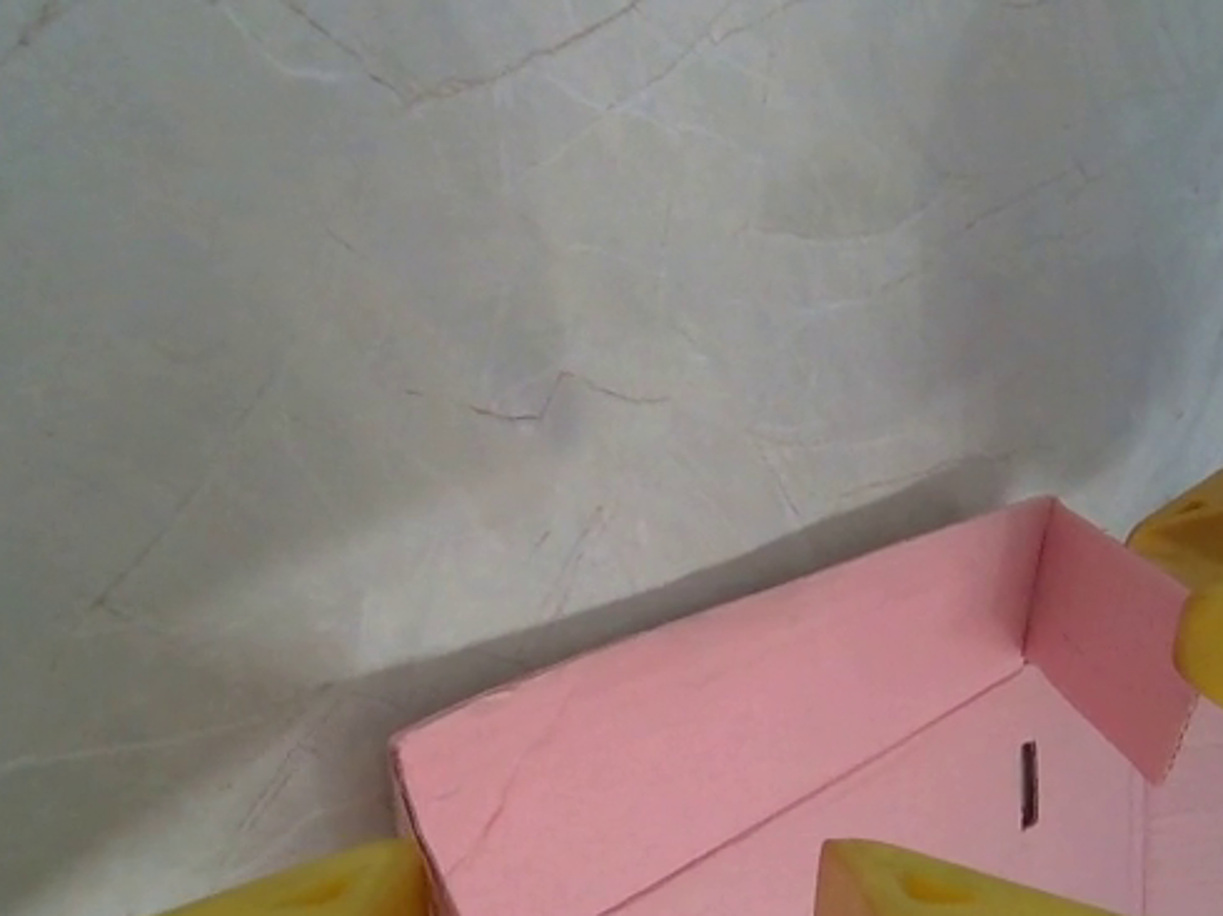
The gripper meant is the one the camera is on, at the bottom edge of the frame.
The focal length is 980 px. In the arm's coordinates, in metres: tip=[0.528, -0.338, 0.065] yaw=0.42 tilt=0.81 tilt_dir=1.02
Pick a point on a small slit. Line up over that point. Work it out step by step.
Small slit: at (1027, 782)
Where the gripper would land: (437, 807)
Offset right in the image: about 0.144 m
Offset up in the image: about -0.026 m, after correcting for the viewing angle (in raw pixels, the point is above the landing spot)
Image right, in the arm's axes = (cos(yaw), sin(yaw)) = (cos(0.42), sin(0.42)) = (0.913, 0.408)
Image up, in the arm's axes = (-sin(yaw), cos(yaw)) = (-0.408, 0.913)
Move = offset right * image right + offset up * image up = 0.144 * (0.913, 0.408) + (-0.026) * (-0.408, 0.913) = (0.142, 0.035) m
New position = tip + move = (0.528, -0.338) + (0.142, 0.035) = (0.670, -0.303) m
Distance to move = sqrt(0.142^2 + 0.035^2) = 0.146 m
Lined up before the move (within 0.02 m)? 0.146 >= 0.02, so no
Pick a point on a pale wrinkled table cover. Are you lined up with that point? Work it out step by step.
Pale wrinkled table cover: at (453, 223)
Where the gripper would land: (437, 807)
Offset right in the image: about 0.003 m
Offset up in the image: about 0.070 m
Image right, in the arm's axes = (cos(yaw), sin(yaw)) = (cos(0.42), sin(0.42)) = (0.913, 0.408)
Image up, in the arm's axes = (-sin(yaw), cos(yaw)) = (-0.408, 0.913)
Move = offset right * image right + offset up * image up = 0.003 * (0.913, 0.408) + 0.070 * (-0.408, 0.913) = (-0.026, 0.065) m
New position = tip + move = (0.528, -0.338) + (-0.026, 0.065) = (0.502, -0.273) m
Distance to move = sqrt((-0.026)^2 + 0.065^2) = 0.070 m
Lined up (within 0.02 m)? 0.070 >= 0.02, so no
